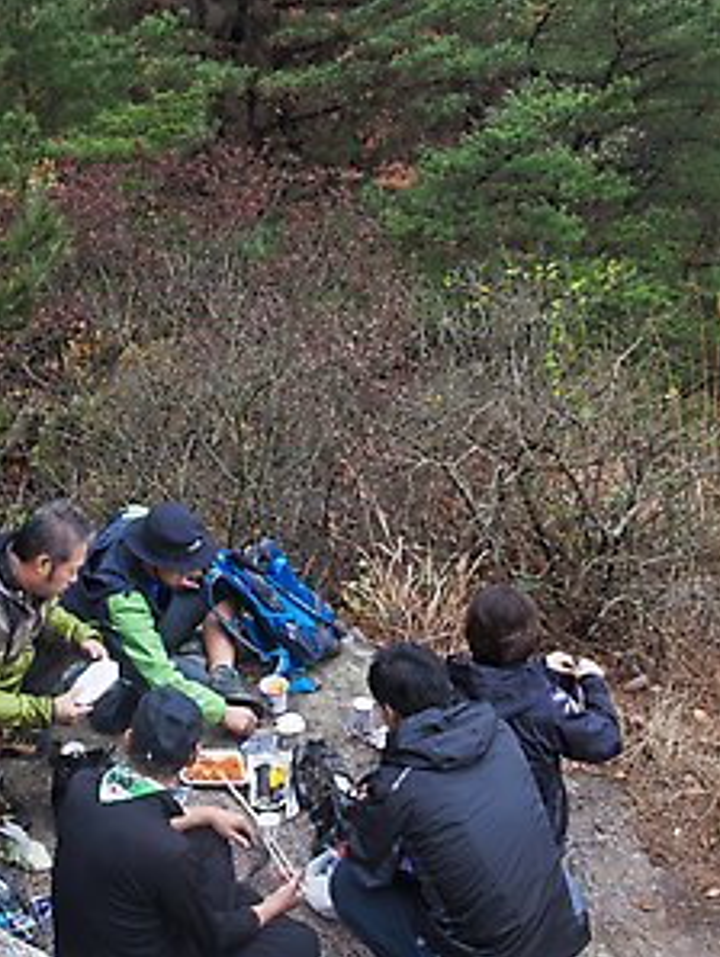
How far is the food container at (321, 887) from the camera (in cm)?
393.6
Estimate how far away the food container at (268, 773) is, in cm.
437.9
